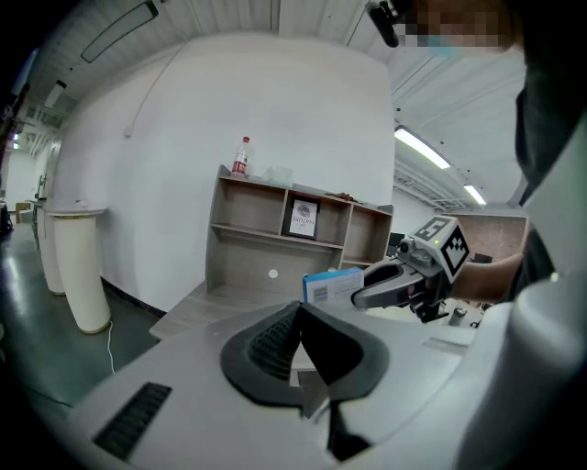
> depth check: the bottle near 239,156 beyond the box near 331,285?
yes
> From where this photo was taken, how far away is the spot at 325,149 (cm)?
about 71.4cm
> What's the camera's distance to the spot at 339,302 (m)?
about 0.183m
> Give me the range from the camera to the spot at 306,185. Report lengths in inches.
about 28.6in
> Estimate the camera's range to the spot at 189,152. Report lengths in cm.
about 64.7cm
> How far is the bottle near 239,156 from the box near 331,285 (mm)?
about 697mm
